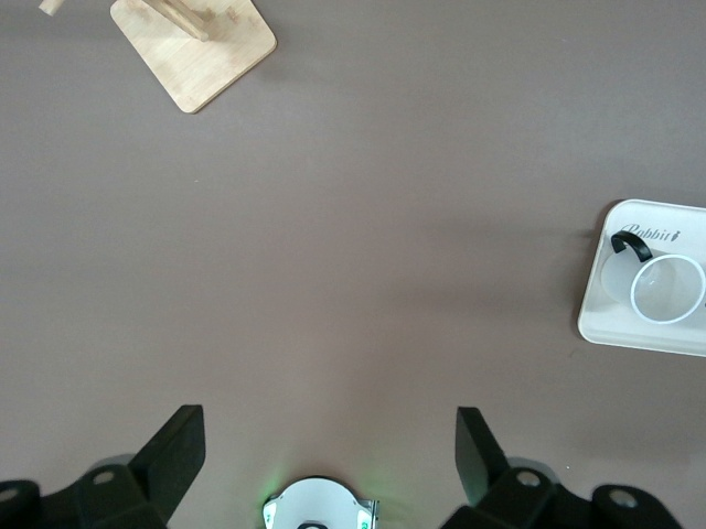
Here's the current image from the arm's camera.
Seen from the camera, the point at x=623, y=506 lies at a depth of 9.3 cm.
The camera sees the point at x=264, y=180 at a depth of 61.1 cm.
The distance of the point at x=655, y=111 from the point at x=515, y=325 is about 35.3 cm.
The distance between the camera and the point at x=238, y=50 comes out to 56.3 cm.
The scene depth at the point at x=655, y=111 is 57.9 cm.
Measured from the camera, the point at x=98, y=250 is 64.0 cm away.
